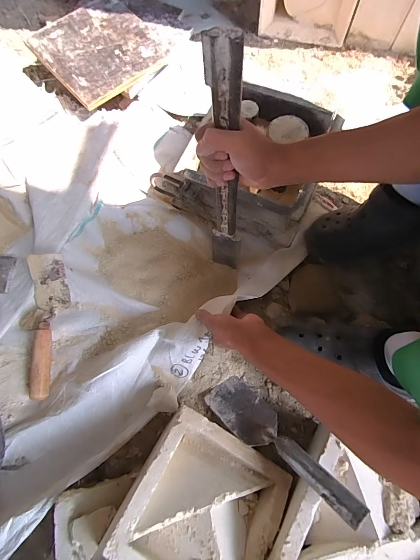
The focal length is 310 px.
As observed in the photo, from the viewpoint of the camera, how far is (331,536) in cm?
42.4

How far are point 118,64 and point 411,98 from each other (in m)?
0.591

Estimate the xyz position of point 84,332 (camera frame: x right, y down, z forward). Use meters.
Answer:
(-0.241, 0.100, 0.598)

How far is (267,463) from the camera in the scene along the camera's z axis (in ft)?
1.560

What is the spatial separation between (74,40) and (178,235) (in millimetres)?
502

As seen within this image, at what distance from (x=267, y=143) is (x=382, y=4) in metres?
0.596

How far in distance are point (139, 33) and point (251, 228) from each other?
1.743 feet

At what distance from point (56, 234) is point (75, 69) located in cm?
36.5

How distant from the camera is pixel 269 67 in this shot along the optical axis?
29.12 inches

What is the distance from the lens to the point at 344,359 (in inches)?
17.18

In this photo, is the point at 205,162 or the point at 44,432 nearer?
the point at 205,162

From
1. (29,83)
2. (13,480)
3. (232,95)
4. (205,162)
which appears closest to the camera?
(232,95)

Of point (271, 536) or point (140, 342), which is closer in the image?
point (271, 536)

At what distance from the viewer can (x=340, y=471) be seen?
0.430 m

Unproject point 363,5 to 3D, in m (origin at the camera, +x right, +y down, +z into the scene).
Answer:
(0.322, -0.577, 0.658)

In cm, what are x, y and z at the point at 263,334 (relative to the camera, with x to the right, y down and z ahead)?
(7.4, 7.5, 42.9)

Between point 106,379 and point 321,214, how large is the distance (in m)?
0.508

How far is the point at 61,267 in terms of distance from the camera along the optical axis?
590 millimetres

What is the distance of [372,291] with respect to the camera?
1.935ft

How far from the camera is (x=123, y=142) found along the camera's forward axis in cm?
68.3

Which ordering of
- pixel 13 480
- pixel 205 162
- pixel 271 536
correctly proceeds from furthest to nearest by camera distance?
pixel 13 480 > pixel 271 536 > pixel 205 162

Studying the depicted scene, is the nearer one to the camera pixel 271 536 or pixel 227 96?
pixel 227 96

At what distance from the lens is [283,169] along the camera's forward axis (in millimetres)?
362
